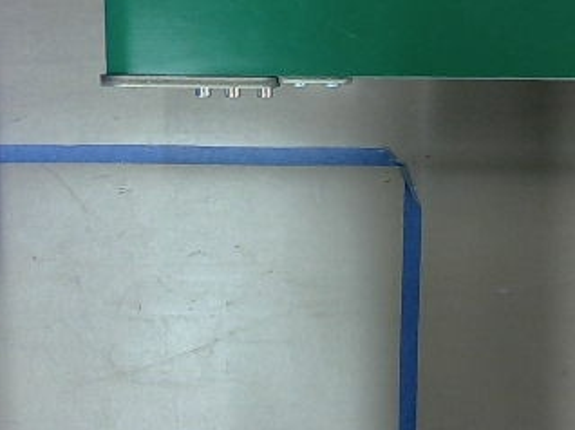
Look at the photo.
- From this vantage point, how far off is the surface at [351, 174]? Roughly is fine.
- Around 18 inches
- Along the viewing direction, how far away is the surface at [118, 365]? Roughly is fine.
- Around 19 inches
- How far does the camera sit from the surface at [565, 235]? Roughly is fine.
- Around 18 inches
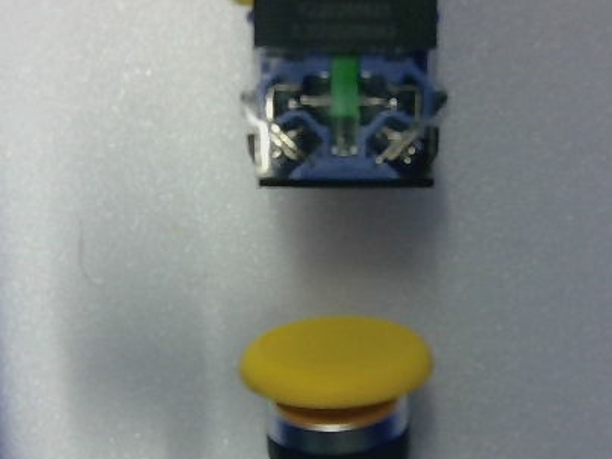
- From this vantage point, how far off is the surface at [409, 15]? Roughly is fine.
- Around 5 inches
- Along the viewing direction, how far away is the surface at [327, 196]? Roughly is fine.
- Around 6 inches
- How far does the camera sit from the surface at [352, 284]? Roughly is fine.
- Around 6 inches
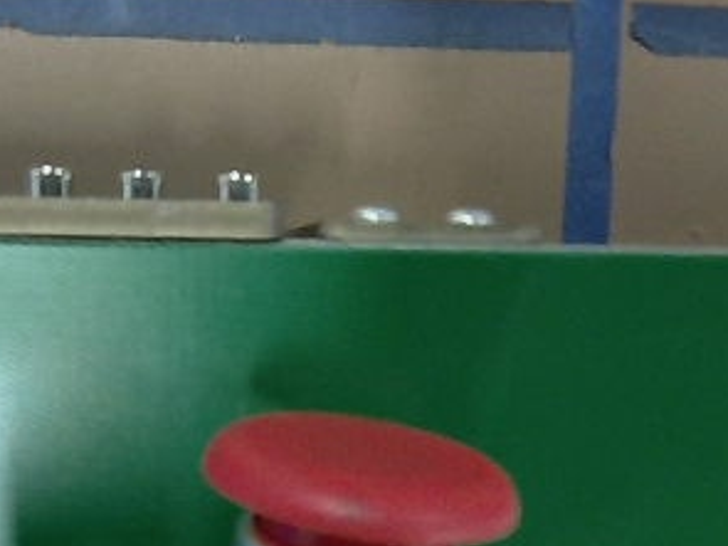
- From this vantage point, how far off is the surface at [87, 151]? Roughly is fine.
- Around 9 inches
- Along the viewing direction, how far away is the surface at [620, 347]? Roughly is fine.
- Around 7 inches
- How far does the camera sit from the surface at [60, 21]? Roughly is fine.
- Around 9 inches
